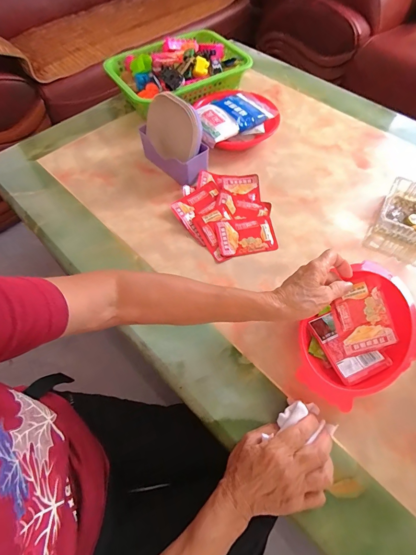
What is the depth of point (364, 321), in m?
0.417
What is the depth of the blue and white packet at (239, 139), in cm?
65.9
